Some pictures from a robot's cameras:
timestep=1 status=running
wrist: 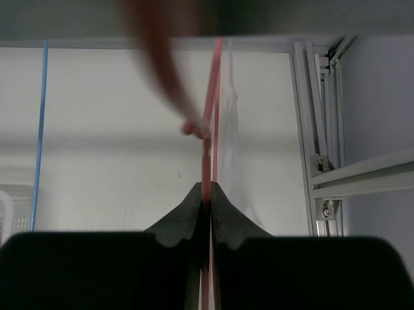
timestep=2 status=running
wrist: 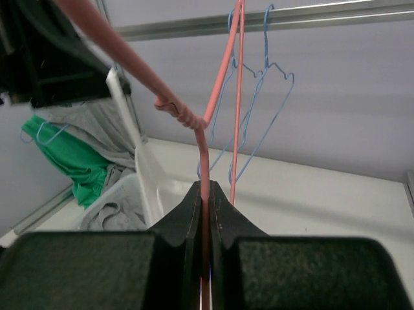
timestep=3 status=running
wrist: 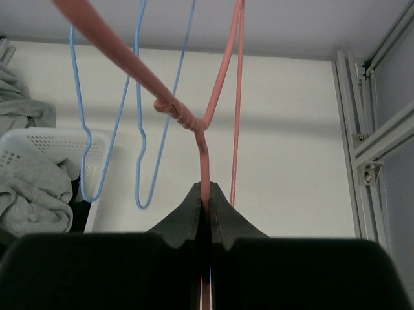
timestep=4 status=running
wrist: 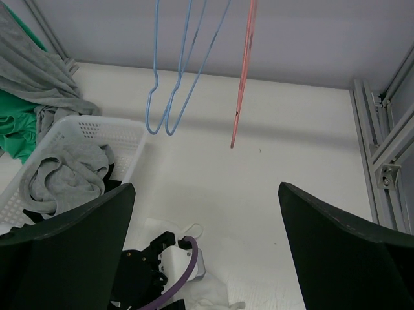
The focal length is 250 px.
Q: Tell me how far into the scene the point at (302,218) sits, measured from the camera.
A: Judging by eye, the point at (302,218) is 11.5 centimetres from the camera.
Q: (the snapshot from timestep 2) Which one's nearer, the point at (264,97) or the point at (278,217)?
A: Depth-wise, of the point at (264,97) and the point at (278,217), the nearer is the point at (278,217).
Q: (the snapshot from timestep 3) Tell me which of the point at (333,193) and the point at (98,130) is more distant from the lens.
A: Between the point at (333,193) and the point at (98,130), the greater distance from the camera belongs to the point at (98,130).
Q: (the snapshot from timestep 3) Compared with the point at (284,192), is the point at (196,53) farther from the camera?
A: yep
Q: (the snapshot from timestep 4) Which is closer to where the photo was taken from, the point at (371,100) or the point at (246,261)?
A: Of the two, the point at (371,100) and the point at (246,261), the one nearest the camera is the point at (246,261).
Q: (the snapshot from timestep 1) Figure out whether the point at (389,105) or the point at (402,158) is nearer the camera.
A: Comparing how far the point at (402,158) and the point at (389,105) are from the camera, the nearer is the point at (402,158).
